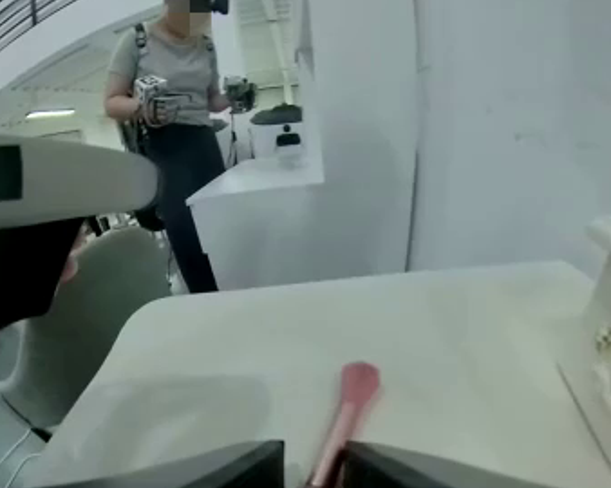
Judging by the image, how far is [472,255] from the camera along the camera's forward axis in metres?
0.457

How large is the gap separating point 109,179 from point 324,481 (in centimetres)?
13.6

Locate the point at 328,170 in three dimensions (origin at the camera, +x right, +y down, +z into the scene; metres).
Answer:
(0.055, -0.183, 0.686)

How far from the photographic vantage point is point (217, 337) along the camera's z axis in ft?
0.525

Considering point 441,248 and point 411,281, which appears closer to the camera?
point 411,281

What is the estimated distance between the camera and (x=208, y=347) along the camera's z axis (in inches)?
5.94

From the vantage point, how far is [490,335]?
14.0 centimetres

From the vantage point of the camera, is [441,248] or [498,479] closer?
[498,479]

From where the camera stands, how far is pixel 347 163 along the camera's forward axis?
67.8 centimetres

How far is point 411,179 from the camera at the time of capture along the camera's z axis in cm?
69.0

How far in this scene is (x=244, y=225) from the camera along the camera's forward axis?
2.405 feet

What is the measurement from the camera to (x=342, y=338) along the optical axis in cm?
15.1

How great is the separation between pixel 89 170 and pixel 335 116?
2.100ft

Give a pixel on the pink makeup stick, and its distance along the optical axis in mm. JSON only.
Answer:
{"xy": [342, 418], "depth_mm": 100}

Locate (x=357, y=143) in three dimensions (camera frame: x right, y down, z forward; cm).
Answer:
(12.3, -24.6, 66.1)

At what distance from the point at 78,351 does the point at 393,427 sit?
46.5cm

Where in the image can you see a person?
(176, 122)

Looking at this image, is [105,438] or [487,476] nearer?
[487,476]

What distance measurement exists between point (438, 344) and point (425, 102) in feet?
2.091
